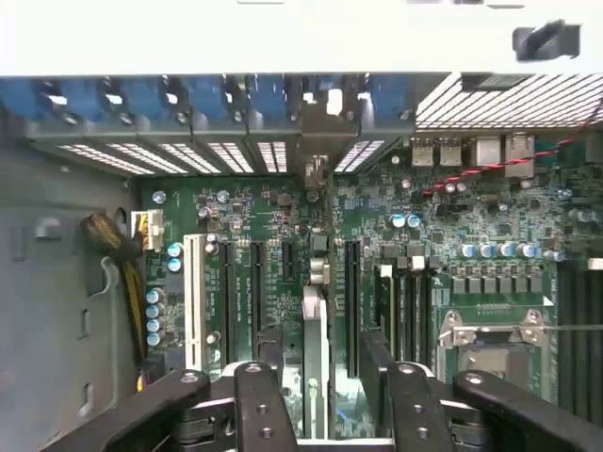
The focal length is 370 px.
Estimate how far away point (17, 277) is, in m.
0.141
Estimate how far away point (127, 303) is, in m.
0.230
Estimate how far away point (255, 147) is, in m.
0.160
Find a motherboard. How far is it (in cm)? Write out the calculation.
Location: (431, 254)
Opposite edges: (148, 323), (558, 263)
Apparent size = √((558 − 148)² + (323 − 263)²) = 414 px
True size ≈ 27.5 cm
Depth = focal length × true size ÷ apparent size = 370 × 27.5 ÷ 414 = 24.6 cm
